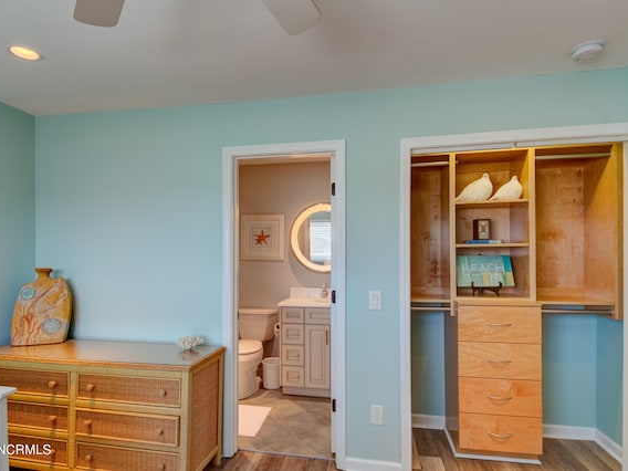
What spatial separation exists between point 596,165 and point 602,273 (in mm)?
735

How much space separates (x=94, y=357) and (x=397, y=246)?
74.9 inches

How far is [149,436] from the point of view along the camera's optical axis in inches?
77.5

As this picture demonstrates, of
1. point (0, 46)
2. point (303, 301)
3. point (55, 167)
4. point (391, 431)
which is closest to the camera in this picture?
point (0, 46)

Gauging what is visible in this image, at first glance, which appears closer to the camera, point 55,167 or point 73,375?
point 73,375

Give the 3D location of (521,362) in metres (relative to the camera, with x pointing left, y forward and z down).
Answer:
(-1.29, 2.29, 0.79)

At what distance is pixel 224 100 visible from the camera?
7.76 feet

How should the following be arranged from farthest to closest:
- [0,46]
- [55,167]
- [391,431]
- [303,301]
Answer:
1. [303,301]
2. [55,167]
3. [391,431]
4. [0,46]

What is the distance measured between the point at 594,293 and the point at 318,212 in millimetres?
2381

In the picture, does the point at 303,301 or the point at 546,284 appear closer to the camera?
the point at 546,284

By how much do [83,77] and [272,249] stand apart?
2.32m

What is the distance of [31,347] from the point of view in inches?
90.9

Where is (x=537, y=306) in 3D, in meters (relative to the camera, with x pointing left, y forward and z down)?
(-1.39, 2.29, 0.44)

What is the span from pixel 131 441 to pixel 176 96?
2.06 meters

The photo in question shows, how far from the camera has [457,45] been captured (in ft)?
5.75

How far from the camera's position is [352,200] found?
7.43 ft

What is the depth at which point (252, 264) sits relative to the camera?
401 cm

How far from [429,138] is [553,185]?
123cm

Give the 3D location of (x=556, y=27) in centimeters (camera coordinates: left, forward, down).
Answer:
(-106, 161, -91)

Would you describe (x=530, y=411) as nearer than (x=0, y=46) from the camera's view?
No

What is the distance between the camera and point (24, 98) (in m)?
2.33

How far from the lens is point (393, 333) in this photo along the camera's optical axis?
2.20 m

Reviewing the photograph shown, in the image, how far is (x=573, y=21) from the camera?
5.15ft
